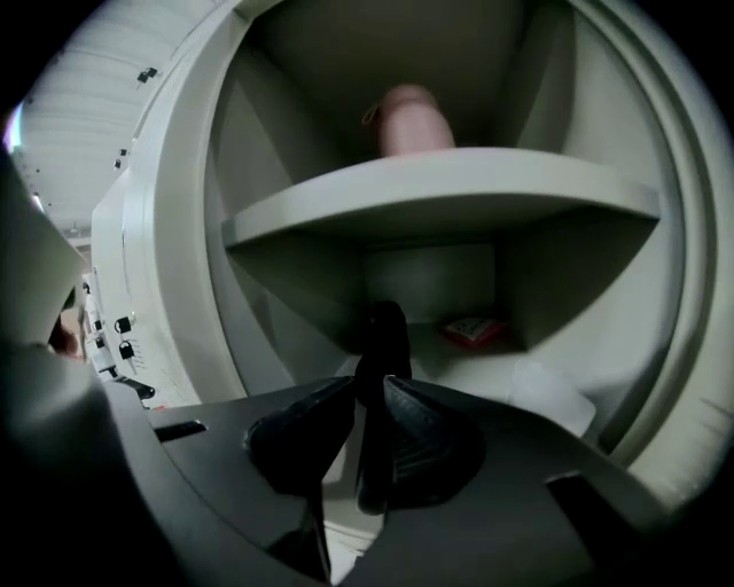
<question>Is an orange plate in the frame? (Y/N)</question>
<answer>N</answer>
